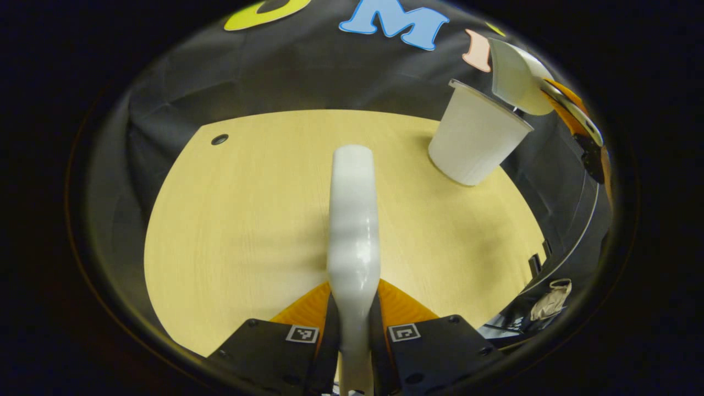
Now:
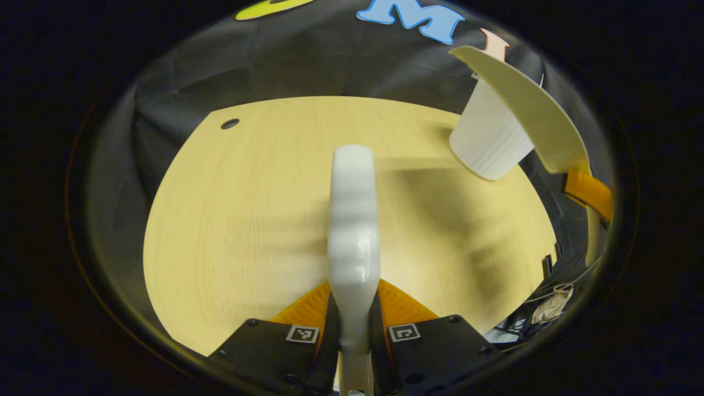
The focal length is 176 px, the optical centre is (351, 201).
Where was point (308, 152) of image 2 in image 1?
[294, 166]
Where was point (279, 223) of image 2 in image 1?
[269, 232]
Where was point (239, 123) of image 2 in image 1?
[228, 138]
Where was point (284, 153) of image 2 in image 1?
[272, 167]
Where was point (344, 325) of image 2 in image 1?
on the gripper
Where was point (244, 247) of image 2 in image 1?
[239, 253]
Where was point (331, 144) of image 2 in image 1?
[315, 158]
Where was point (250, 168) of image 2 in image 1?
[242, 182]
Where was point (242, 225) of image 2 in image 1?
[237, 234]
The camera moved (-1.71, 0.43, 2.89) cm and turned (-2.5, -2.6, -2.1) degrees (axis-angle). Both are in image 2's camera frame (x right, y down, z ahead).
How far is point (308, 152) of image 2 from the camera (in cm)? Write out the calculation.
In image 1: (294, 166)
Lens distortion: too large to triangulate
Depth by eye: about 30.0 cm
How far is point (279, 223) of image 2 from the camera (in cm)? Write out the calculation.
In image 1: (269, 232)
Lens distortion: too large to triangulate
Depth by eye: about 21.7 cm
